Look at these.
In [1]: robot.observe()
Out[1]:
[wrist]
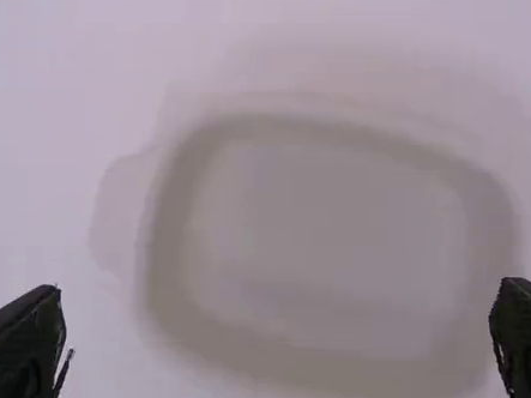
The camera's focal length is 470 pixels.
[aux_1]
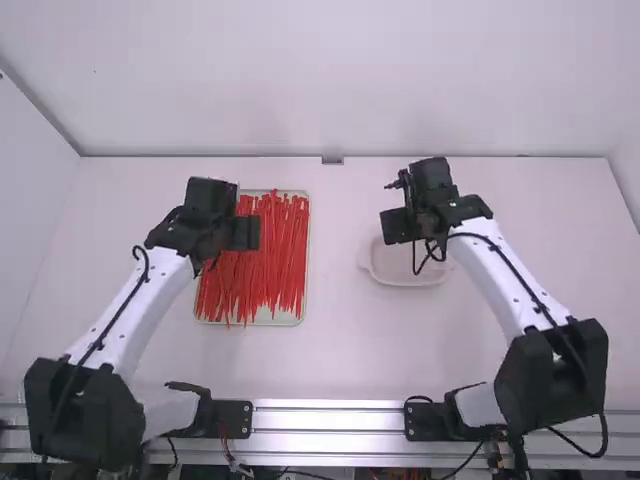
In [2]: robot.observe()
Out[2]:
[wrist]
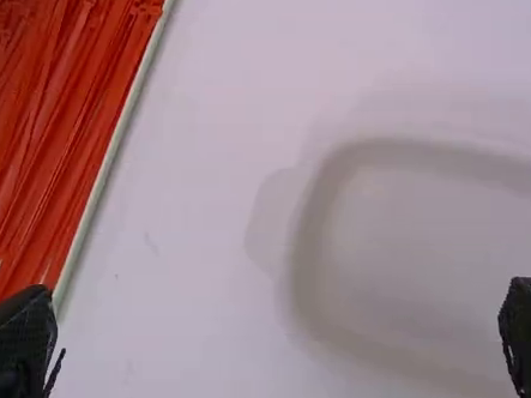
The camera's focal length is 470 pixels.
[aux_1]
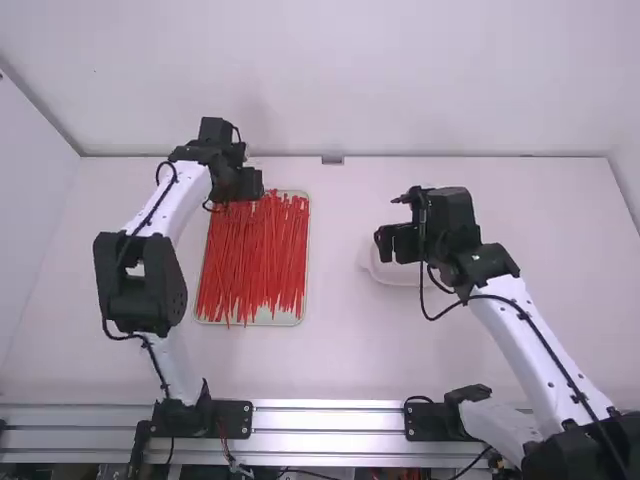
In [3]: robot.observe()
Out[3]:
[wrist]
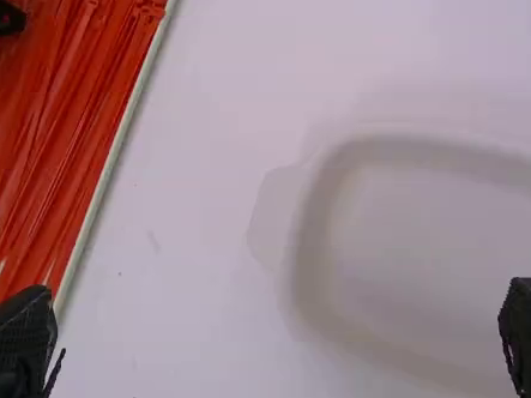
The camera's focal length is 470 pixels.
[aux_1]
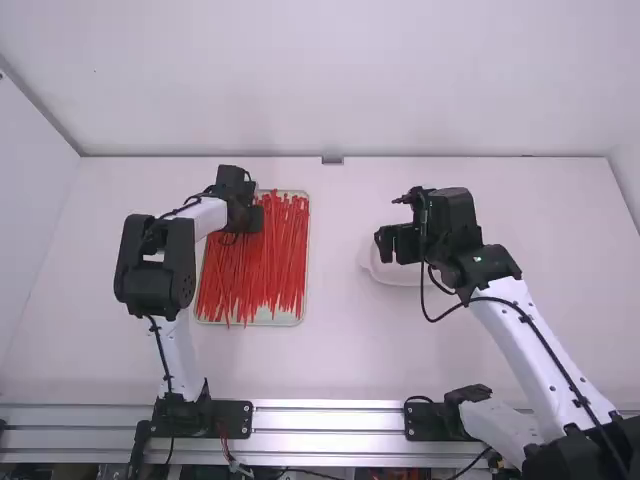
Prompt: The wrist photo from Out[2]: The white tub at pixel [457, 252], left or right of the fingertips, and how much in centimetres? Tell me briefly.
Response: 11.0 cm to the right, approximately.

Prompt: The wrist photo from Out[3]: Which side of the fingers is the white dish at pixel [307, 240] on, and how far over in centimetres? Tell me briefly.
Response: 1.7 cm to the right or so.

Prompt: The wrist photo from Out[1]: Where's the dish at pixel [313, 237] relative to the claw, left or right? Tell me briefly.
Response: Right, no doubt.

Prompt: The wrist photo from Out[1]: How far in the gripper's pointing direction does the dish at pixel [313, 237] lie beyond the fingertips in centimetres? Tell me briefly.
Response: About 14.8 cm.

